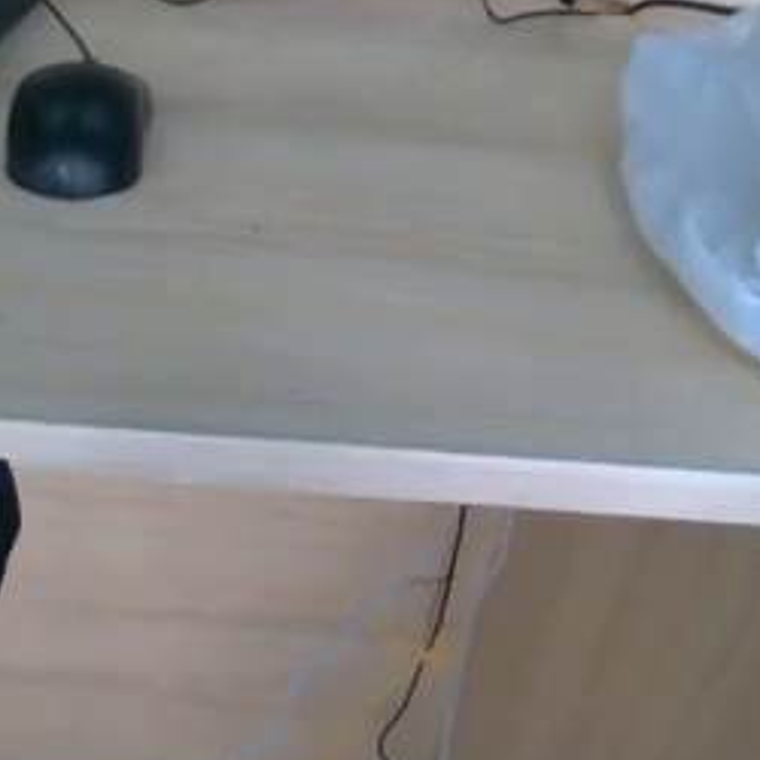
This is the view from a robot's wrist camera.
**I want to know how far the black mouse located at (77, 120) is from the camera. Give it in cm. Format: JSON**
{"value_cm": 38.7}

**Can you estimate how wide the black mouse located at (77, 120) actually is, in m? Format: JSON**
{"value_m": 0.053}

